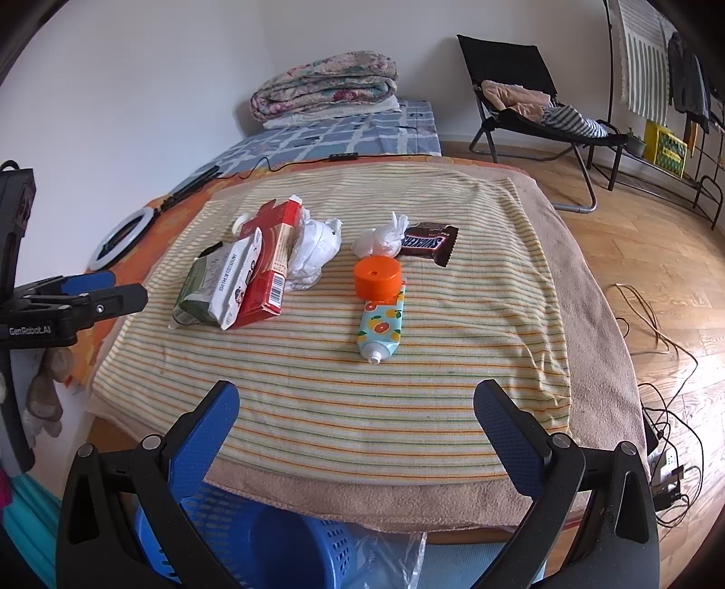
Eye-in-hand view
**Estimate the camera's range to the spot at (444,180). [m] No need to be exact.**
0.41

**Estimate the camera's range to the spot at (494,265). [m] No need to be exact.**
0.28

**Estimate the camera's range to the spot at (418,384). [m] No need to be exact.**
0.20

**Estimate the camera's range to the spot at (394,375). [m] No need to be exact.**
0.21

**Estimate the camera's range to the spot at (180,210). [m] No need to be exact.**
0.58

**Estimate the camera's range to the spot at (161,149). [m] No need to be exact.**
0.76

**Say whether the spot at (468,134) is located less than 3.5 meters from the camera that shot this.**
Yes

